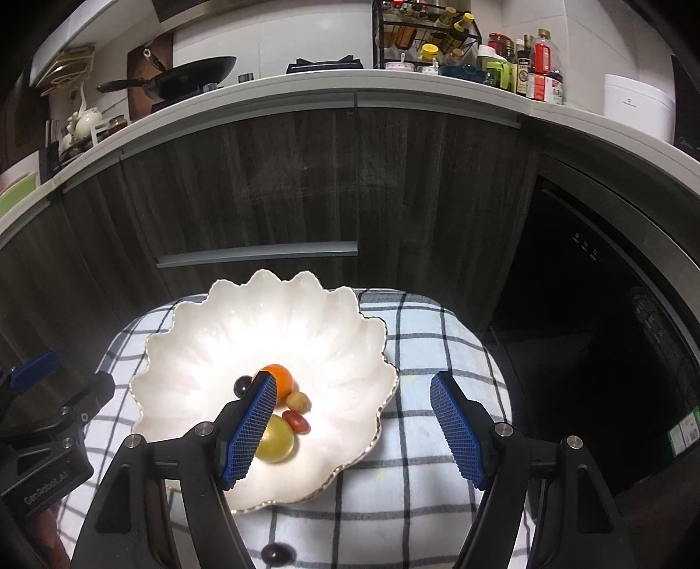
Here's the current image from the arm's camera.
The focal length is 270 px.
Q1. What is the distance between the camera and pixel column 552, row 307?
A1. 0.455 metres

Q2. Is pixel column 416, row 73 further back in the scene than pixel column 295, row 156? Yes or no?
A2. no

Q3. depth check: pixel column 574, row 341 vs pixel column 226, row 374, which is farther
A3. pixel column 574, row 341

